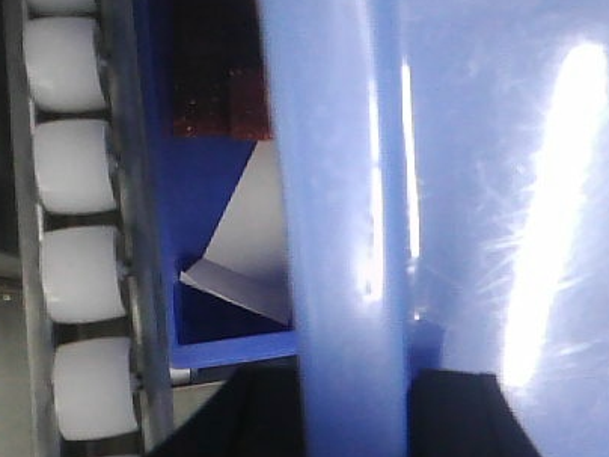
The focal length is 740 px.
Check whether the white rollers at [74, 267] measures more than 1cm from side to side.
Yes
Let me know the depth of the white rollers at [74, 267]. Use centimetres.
Approx. 24.4cm
